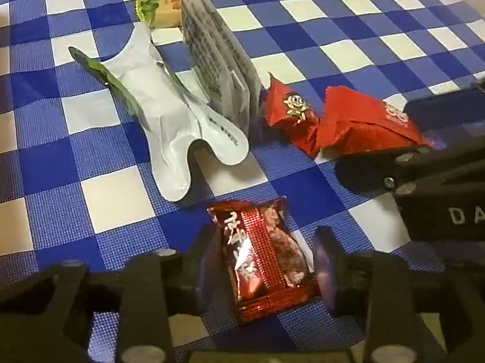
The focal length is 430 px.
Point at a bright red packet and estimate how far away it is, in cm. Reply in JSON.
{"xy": [358, 122], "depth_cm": 20.0}
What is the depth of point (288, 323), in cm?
15.3
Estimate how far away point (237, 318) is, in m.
0.150
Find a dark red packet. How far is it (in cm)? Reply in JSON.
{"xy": [272, 279], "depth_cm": 15.2}
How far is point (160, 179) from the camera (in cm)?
17.1
